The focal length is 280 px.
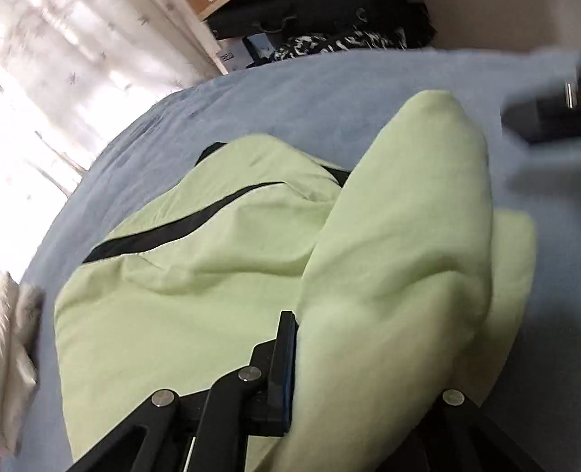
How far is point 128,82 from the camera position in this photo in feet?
3.253

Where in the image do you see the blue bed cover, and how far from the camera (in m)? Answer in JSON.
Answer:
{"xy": [304, 95], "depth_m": 0.353}

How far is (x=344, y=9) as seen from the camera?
579 millimetres

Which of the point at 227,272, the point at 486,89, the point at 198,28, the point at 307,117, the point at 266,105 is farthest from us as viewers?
the point at 198,28

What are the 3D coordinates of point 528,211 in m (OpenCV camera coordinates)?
(0.132, -0.016, 0.114)

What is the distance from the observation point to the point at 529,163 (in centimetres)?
12.8

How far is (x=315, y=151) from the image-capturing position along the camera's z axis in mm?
252

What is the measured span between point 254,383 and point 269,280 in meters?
0.078

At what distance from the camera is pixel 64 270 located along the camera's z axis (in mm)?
446

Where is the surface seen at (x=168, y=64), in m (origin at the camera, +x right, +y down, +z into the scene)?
(-0.537, -0.752, 0.978)

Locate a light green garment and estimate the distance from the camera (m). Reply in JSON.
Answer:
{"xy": [194, 287], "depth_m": 0.163}

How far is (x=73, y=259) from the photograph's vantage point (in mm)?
453

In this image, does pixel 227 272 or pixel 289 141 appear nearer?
pixel 227 272

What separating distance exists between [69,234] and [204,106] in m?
0.484

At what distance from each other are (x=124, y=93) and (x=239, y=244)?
4.242 ft

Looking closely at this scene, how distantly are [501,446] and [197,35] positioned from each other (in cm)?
143.0

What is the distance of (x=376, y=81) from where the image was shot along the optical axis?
296 mm

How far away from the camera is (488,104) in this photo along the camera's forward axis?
0.597ft

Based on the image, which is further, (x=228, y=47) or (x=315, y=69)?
(x=228, y=47)
